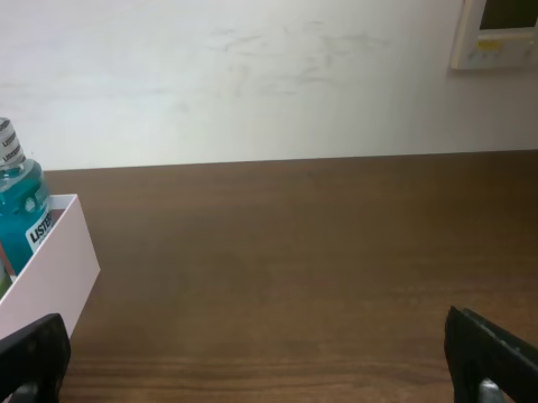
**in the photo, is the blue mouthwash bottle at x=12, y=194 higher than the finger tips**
yes

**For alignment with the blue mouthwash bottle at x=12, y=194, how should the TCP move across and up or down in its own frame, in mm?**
left: 171, down: 36

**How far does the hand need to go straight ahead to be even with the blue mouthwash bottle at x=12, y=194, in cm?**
17.3

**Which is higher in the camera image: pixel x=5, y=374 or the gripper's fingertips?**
the gripper's fingertips

